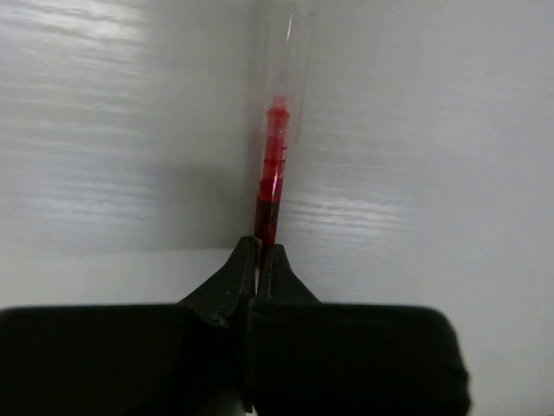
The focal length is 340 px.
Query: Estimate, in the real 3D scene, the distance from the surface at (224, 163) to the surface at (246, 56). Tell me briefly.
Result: approx 4.0 centimetres
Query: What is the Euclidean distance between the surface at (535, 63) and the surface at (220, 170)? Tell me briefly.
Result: Just about 14.5 centimetres.
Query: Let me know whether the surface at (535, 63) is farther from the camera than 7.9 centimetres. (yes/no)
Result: Yes.
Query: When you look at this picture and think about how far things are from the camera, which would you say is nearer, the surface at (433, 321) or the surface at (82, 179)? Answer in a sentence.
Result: The surface at (433, 321) is closer.
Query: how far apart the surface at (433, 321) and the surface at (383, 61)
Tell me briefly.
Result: Best guess: 12.3 centimetres.
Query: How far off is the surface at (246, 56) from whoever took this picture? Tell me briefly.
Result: Around 12.0 centimetres.
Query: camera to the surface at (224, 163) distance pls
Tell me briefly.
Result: About 13.5 centimetres from the camera.
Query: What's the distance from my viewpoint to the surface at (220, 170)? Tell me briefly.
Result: About 13.6 centimetres from the camera.
